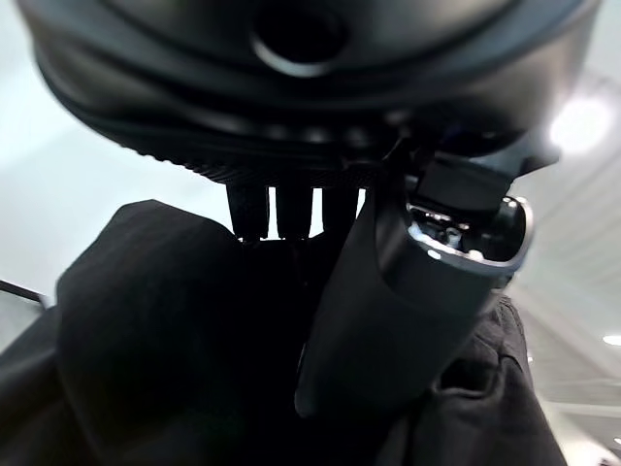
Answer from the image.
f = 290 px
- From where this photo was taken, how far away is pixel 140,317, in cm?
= 9.7
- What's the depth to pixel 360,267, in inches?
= 2.9
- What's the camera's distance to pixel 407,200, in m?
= 0.066
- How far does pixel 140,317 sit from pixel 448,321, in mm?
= 94
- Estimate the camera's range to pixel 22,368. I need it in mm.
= 87
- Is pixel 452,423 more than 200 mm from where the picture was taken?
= No.
